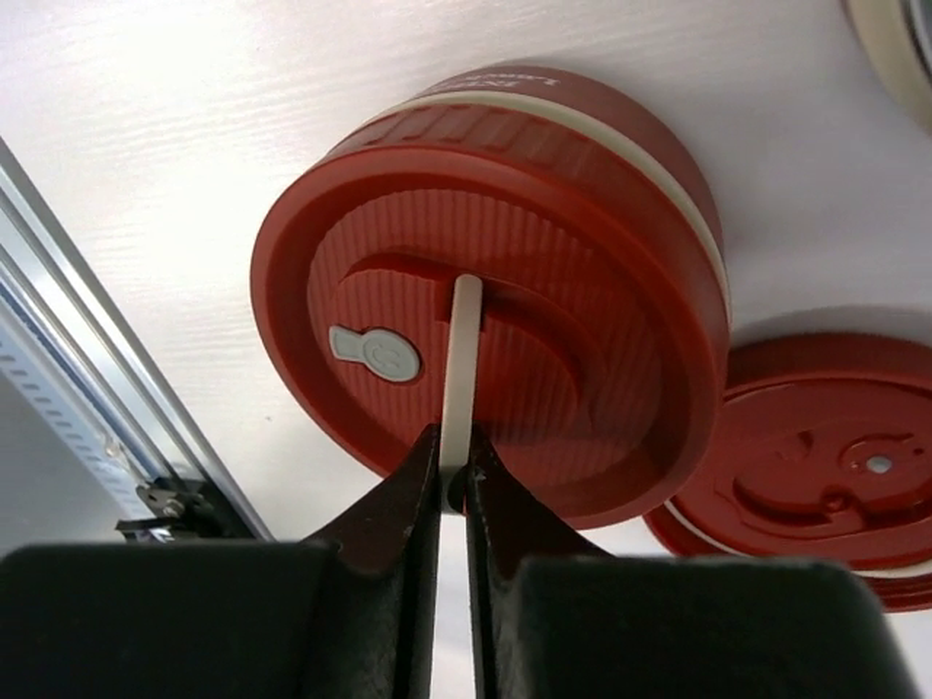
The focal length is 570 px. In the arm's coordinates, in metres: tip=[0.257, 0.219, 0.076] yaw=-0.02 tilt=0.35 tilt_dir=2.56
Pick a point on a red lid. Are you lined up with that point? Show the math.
Red lid: pixel (817, 466)
Where the gripper would land: (509, 301)
Offset right in the picture ≈ 0.112 m
Offset up in the picture ≈ -0.038 m
Picture right, in the arm's axes = (cos(yaw), sin(yaw)) = (cos(-0.02), sin(-0.02)) = (1.000, -0.020)
Picture up, in the arm's axes = (-sin(yaw), cos(yaw)) = (0.020, 1.000)
Move = offset right × picture right + offset up × picture up = 0.112 × (1.000, -0.020) + (-0.038) × (0.020, 1.000) = (0.111, -0.040) m
Goal = tip + move = (0.257, 0.219) + (0.111, -0.040) = (0.368, 0.179) m
Length of the move = √(0.111² + (-0.040)²) = 0.118 m
Lined up (within 0.02 m)? 0.118 ≥ 0.02, so no
